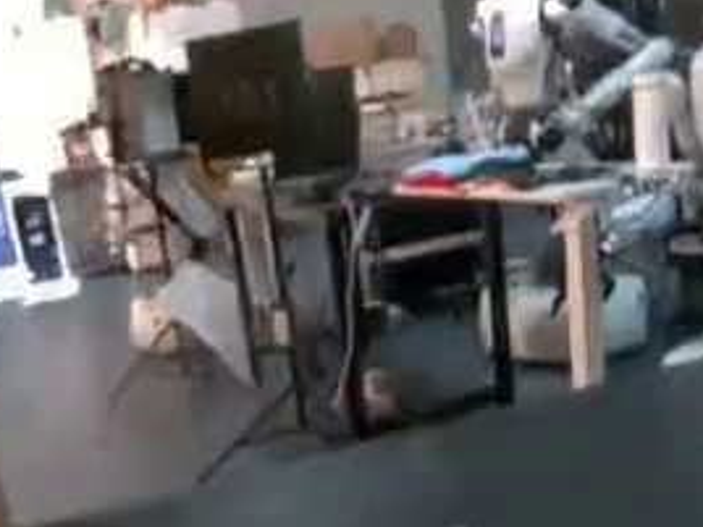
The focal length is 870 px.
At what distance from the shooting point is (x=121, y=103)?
10.201 feet

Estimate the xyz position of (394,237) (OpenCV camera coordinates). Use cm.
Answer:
(19.8, -12.0, 433.6)

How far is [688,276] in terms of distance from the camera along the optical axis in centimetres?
352.5

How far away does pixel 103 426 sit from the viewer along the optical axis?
3132 mm

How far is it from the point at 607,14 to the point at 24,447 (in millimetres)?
2516

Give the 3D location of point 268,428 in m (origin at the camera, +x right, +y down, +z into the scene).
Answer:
(-0.277, 0.549, 2.825)

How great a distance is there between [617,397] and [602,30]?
2595mm

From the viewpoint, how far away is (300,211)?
251.1 centimetres

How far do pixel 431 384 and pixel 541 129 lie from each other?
3.131 feet

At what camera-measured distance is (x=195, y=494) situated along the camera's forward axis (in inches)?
24.05

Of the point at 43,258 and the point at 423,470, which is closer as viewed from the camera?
the point at 423,470

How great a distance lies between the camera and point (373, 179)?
2.49 metres

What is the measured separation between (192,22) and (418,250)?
12.486 feet

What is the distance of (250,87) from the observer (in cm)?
234.2

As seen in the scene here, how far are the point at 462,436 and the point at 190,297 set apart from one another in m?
2.82

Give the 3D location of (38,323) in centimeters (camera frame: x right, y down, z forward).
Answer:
(-189.1, 36.0, 503.0)

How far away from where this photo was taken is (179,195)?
13.233ft

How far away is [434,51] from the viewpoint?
25.635 ft

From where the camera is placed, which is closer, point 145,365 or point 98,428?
point 98,428

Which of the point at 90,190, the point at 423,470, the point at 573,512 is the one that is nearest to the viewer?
the point at 573,512

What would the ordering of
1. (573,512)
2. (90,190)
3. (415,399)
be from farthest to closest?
(90,190)
(415,399)
(573,512)

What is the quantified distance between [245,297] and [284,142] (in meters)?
1.30
